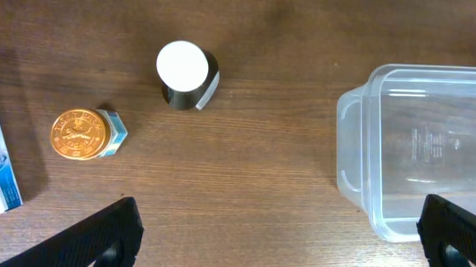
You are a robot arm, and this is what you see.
Input: What forward distance along the gripper's axis separates the fingertips from the white cap at <181, 59>?
(A) 6.6 cm
(B) 15.9 cm
(C) 10.2 cm
(D) 24.8 cm
Output: (C)
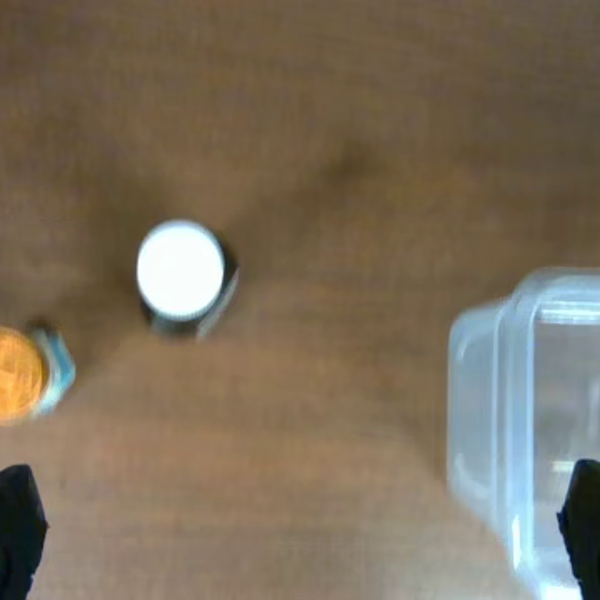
Input: What forward distance along the gripper's axis separates the fingertips from the white cap at <179, 259>?
(A) 6.8 cm
(B) 27.4 cm
(C) 10.8 cm
(D) 17.2 cm
Output: (C)
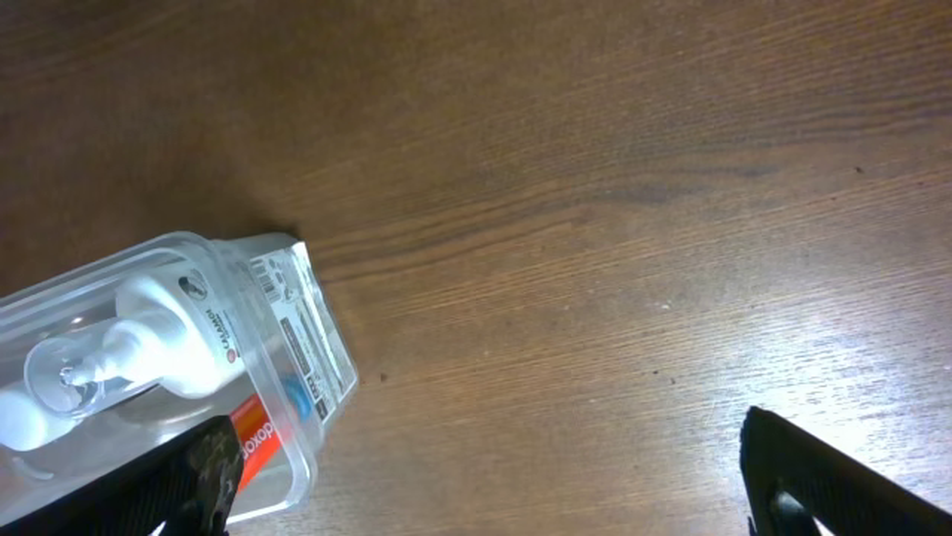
Input: What forward distance along the gripper's axis separates the fingertips from the white cap at <31, 426>?
(A) 36.9 cm
(B) 3.9 cm
(C) 8.2 cm
(D) 17.4 cm
Output: (C)
